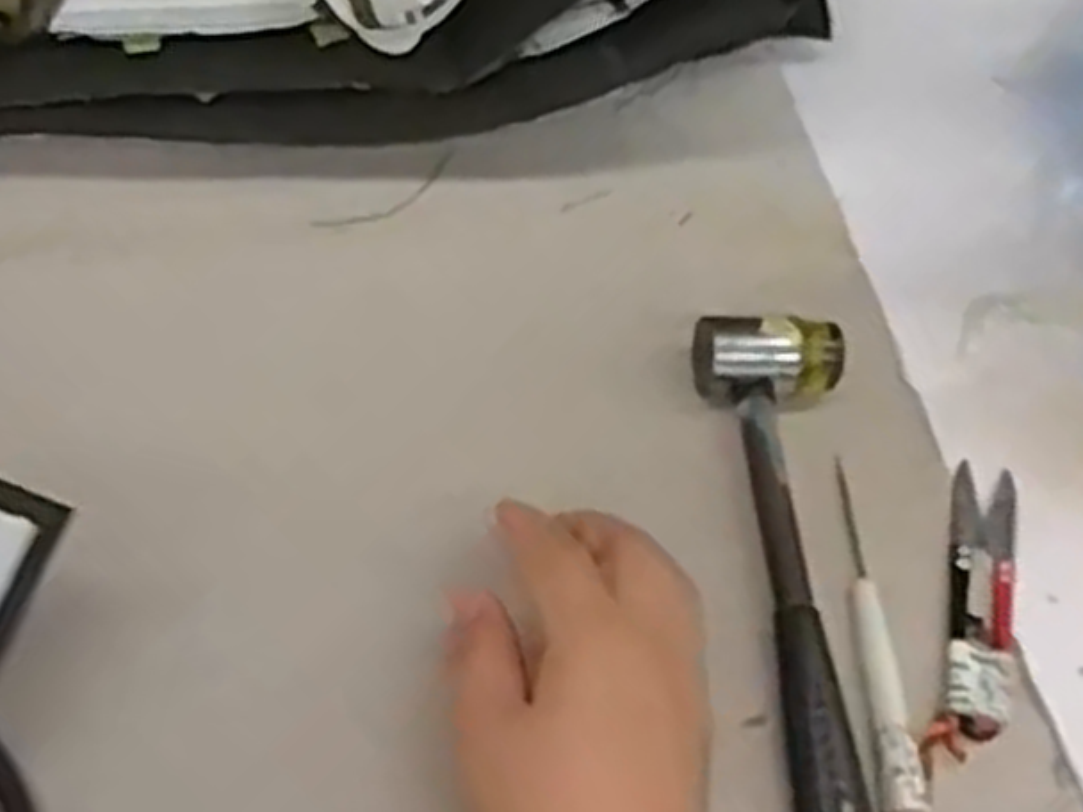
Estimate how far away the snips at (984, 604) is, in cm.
48.3
